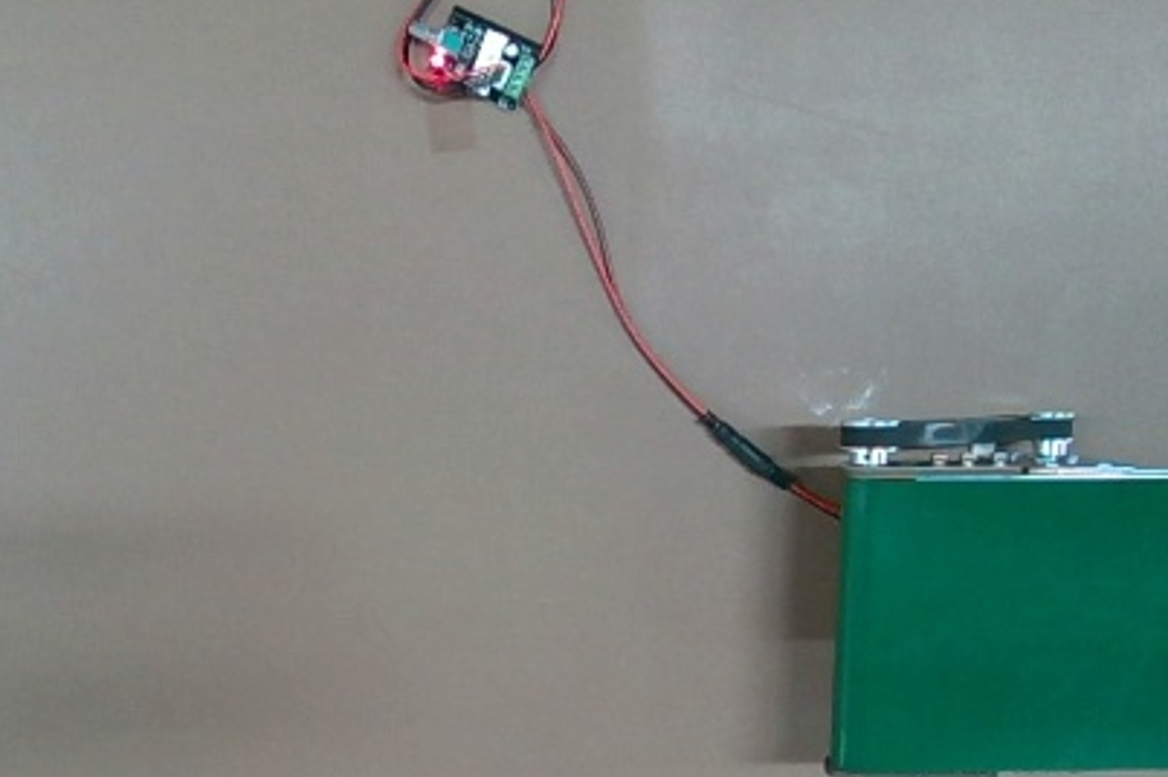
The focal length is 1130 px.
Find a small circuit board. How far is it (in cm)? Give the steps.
Position in the image: (479, 56)
Endpoints: (412, 29), (528, 80)
Apparent size = sqrt((528 - 412)**2 + (80 - 29)**2) = 127 px
True size ~ 6.4 cm
Depth = focal length * true size / apparent size = 1130 * 6.4 / 127 = 56.9 cm
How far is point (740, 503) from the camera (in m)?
0.606
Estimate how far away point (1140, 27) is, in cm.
55.3
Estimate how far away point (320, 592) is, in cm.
62.3
